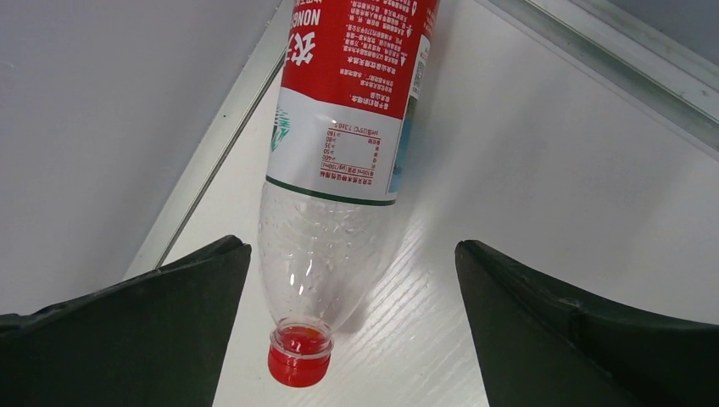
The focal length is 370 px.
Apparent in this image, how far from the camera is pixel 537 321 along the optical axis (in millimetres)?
85

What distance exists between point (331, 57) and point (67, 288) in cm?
27.3

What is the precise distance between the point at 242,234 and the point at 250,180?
3.6 cm

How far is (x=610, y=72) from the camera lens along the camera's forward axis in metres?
0.160

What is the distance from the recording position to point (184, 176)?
24.8 centimetres

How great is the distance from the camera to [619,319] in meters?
0.069

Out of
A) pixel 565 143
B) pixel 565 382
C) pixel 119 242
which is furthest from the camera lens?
pixel 119 242

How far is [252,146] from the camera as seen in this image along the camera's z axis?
225 millimetres

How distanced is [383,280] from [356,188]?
77 millimetres

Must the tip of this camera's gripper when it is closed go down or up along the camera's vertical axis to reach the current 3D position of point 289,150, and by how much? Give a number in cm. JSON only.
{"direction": "up", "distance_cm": 3.9}

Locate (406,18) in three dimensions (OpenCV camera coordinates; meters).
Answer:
(0.019, -0.070, 0.138)

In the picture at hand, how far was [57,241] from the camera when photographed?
24.8cm

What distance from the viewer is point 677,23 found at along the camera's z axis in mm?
148

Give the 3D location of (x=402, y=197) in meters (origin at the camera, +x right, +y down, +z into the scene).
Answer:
(0.025, -0.003, 0.197)

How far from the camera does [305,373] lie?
0.177 metres

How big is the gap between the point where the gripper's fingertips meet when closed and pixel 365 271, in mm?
35

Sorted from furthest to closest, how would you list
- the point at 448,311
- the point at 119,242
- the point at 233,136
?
the point at 119,242 > the point at 233,136 > the point at 448,311

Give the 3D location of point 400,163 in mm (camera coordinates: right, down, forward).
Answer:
(19, -16, 155)

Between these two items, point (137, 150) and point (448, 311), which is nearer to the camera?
point (448, 311)

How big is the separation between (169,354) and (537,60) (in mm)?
185

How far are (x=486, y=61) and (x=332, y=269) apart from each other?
12.4cm

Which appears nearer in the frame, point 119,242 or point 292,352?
point 292,352

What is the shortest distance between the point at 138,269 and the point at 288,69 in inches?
8.34

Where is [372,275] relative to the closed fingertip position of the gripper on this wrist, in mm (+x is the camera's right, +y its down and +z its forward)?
(11, 19, 39)

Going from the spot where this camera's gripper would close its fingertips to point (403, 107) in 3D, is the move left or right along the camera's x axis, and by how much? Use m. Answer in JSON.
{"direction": "right", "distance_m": 0.021}

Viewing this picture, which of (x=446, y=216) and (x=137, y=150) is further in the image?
(x=137, y=150)

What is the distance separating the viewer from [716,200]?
0.496ft
